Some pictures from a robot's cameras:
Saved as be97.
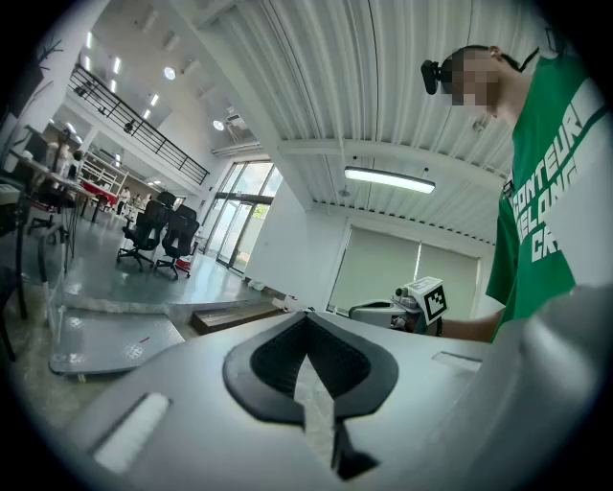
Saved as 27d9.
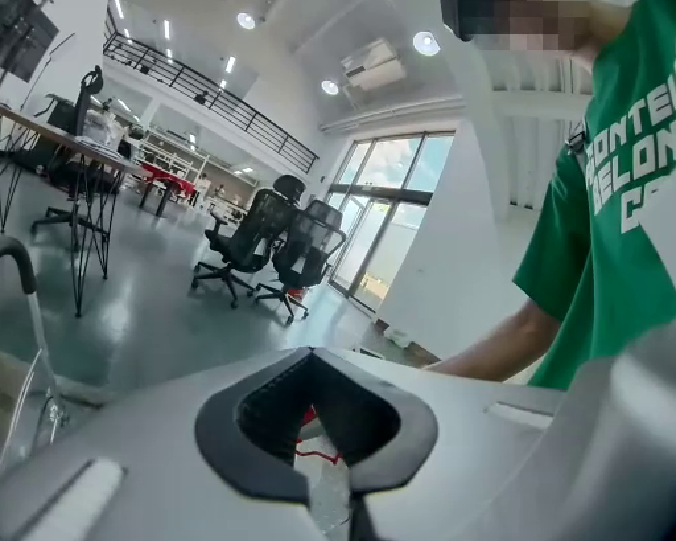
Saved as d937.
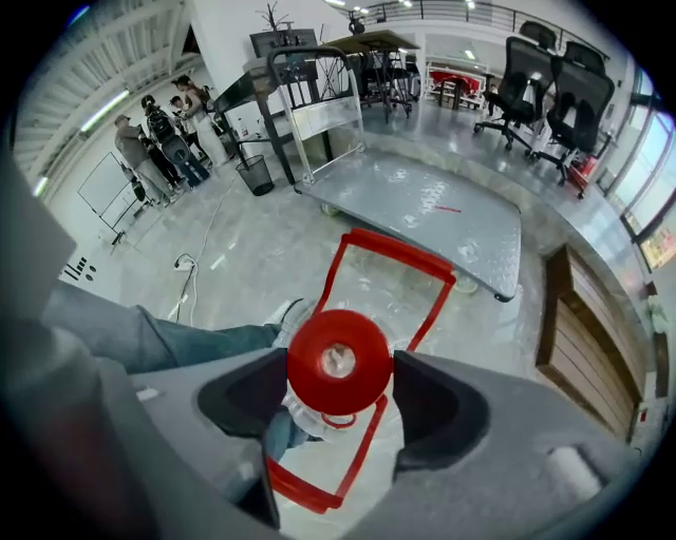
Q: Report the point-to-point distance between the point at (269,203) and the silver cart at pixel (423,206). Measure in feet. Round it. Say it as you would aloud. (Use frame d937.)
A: three feet
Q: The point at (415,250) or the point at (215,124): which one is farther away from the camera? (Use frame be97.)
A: the point at (215,124)
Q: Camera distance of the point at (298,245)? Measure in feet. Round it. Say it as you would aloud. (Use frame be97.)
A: twelve feet
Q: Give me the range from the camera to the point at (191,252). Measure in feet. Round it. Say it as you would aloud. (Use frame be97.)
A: seven feet
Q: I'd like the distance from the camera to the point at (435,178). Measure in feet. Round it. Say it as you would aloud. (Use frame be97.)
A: five feet
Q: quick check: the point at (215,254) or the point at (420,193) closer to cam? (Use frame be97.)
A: the point at (420,193)
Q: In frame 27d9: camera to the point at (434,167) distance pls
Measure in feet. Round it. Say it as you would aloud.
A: thirteen feet
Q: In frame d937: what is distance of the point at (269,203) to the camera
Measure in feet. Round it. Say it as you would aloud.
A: three feet
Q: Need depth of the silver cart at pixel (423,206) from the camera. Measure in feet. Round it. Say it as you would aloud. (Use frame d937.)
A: two feet
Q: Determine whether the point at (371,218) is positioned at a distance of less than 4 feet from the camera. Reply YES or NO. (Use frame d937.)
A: YES
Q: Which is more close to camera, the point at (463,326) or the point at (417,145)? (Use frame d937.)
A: the point at (463,326)
